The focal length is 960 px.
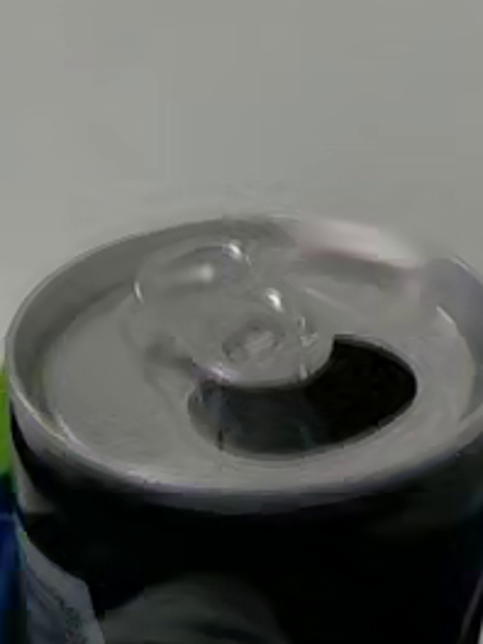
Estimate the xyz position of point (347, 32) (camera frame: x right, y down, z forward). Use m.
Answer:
(0.031, -0.085, 0.272)

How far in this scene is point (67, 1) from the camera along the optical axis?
1.493ft

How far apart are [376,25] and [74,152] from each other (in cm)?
26.0

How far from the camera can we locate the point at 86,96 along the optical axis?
45.9 cm

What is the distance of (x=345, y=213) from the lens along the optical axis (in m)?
0.29

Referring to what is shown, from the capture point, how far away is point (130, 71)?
0.41 m

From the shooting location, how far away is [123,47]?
409 millimetres

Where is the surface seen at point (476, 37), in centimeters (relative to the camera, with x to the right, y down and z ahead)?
(5.8, -7.0, 22.9)

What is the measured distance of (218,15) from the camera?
333 mm

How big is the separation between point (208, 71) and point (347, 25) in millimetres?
88

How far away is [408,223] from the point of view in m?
0.27

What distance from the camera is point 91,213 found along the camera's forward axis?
486mm

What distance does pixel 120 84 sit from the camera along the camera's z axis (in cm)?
42.0

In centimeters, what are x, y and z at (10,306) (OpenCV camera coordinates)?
(-15.7, -1.2, 66.1)
